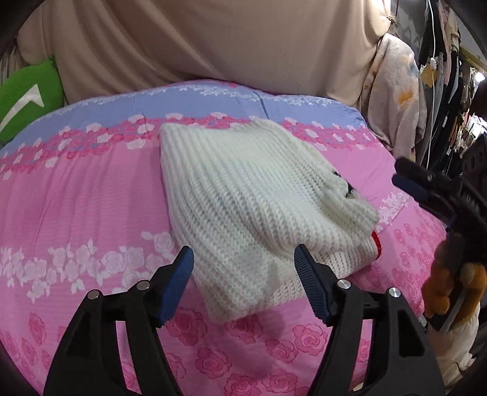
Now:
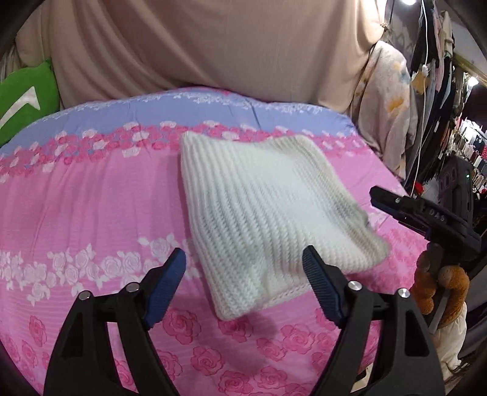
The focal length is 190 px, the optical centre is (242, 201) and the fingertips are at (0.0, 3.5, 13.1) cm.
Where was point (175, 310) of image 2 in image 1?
[180, 309]
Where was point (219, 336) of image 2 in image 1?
[226, 337]
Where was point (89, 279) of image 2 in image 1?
[89, 275]
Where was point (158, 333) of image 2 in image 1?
[162, 333]
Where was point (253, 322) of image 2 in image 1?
[262, 322]
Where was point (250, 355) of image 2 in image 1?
[258, 357]
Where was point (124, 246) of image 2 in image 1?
[127, 240]
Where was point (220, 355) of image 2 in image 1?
[226, 357]
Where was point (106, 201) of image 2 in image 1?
[109, 194]
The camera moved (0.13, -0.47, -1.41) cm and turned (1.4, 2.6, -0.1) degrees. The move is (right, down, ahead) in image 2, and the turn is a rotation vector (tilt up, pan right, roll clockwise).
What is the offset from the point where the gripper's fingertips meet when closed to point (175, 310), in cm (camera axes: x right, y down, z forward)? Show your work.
Match in image 1: (180, 309)
Lens distortion: too large to triangulate
Depth by eye ≈ 16.5 cm
Right of the camera ≈ -6.9 cm
Down from the camera ≈ 11.3 cm
From the fingertips = (right, down, depth) − fingertips = (-6.9, 11.3, 16.5) − (0.0, 3.5, 13.1) = (-6.9, 7.8, 3.4) cm
Would closing now pinch that exact spot? no
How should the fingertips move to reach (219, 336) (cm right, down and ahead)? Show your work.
Match in image 1: (226, 337)
Lens distortion: too large to triangulate
Depth by eye ≈ 15.7 cm
Right of the camera ≈ -2.3 cm
Down from the camera ≈ 13.8 cm
From the fingertips = (right, down, depth) − fingertips = (-2.3, 13.8, 15.7) − (0.0, 3.5, 13.1) = (-2.3, 10.3, 2.6) cm
Would closing now pinch that exact spot? no
